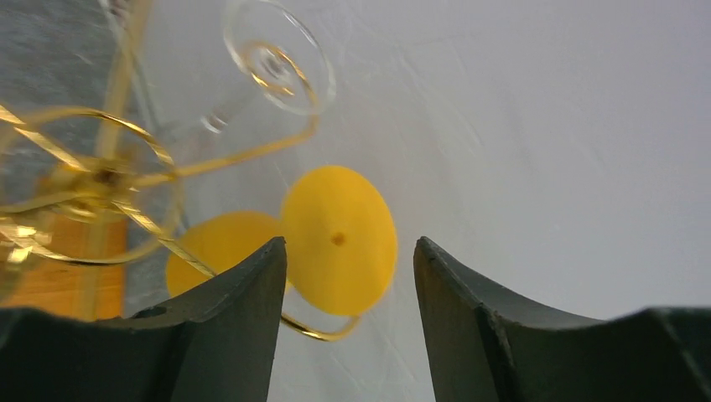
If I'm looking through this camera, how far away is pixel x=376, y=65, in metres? 0.311
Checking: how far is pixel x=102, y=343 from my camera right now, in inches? 1.7
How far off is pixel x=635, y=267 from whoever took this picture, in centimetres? 22.5
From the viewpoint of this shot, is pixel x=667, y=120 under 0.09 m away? no
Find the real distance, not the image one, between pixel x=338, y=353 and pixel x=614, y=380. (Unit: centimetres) 38.6
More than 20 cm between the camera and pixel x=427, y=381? yes
